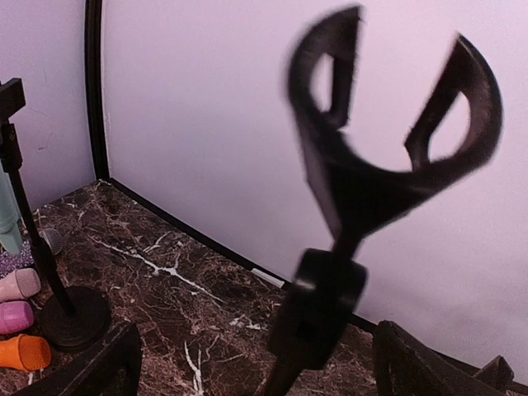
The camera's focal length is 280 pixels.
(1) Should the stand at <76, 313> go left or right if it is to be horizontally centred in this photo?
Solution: Right
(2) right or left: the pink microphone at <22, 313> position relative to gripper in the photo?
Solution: Left
